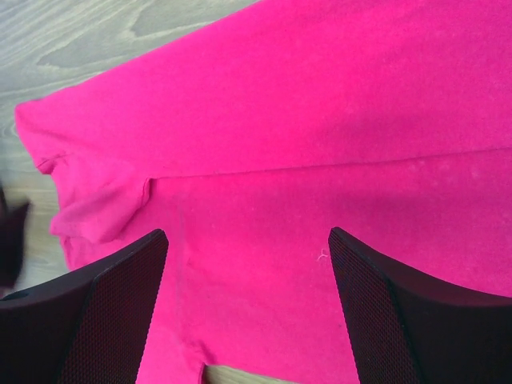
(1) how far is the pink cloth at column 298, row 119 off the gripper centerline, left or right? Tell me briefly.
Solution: Looks like 3.7 centimetres to the right.
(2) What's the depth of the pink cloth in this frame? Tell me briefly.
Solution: It's roughly 24.3 centimetres from the lens.
